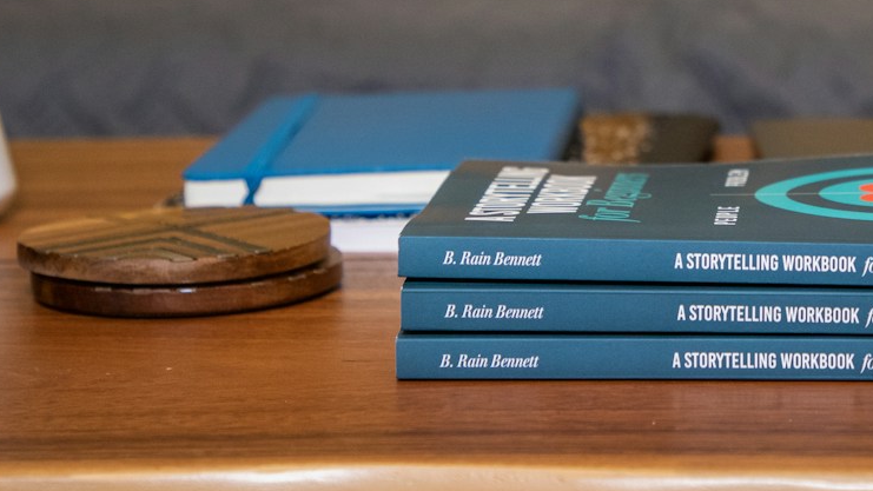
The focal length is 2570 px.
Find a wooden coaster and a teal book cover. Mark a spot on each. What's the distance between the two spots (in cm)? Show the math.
Wooden coaster: at (178, 245), depth ≈ 81.6 cm
Teal book cover: at (774, 356), depth ≈ 73.9 cm
Gap in the image plane ≈ 18.7 cm
Depth gap = 81.6 - 73.9 = 7.7 cm
Straight-line distance = √(gap in the image plane² + depth gap²) = √(18.7² + 7.7²) = 20.2 cm
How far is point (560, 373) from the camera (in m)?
0.742
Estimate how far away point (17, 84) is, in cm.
125.0
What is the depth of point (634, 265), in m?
0.744
